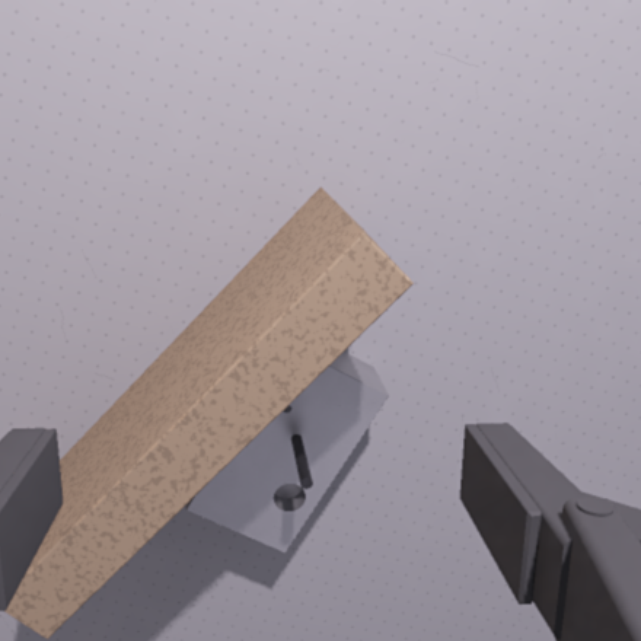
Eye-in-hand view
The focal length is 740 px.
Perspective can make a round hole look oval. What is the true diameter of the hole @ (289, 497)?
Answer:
17mm.
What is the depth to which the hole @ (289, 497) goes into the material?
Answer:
13mm.
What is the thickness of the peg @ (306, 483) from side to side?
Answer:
6mm.
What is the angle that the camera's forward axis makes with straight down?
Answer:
20 degrees.
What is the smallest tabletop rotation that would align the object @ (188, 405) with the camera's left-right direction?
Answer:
45 degrees.
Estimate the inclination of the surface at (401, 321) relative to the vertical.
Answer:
90 degrees.
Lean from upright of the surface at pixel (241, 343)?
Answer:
0 degrees.
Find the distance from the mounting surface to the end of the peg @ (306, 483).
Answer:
43mm.
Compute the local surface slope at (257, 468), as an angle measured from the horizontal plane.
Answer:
0 degrees.
